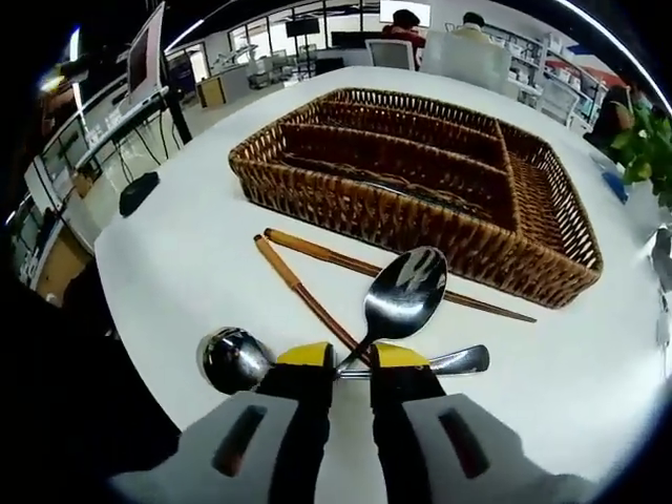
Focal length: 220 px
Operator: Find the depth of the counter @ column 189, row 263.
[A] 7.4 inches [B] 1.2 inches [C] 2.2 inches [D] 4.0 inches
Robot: A
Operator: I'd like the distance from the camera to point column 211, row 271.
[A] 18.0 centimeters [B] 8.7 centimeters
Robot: A
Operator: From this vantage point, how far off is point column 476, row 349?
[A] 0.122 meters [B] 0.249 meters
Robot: A
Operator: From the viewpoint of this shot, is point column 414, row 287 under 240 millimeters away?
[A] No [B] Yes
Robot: B
